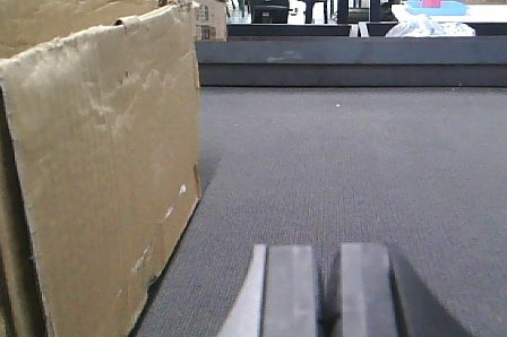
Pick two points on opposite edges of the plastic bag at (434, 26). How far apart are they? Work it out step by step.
Real size ≈ 20.7 cm
Edge pixels: (396, 26), (466, 26)
Size in the image = 466 - 396 = 70 px
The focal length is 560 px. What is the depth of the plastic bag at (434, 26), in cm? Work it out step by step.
Depth = focal length * real size / size in the image = 560 * 20.7 / 70 = 165.6 cm
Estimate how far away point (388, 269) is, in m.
0.100
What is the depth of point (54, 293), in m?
0.241
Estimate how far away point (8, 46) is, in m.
0.485
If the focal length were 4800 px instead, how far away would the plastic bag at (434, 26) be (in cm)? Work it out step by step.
Depth = focal length * real size / size in the image = 4800 * 20.7 / 70 = 1419.4 cm
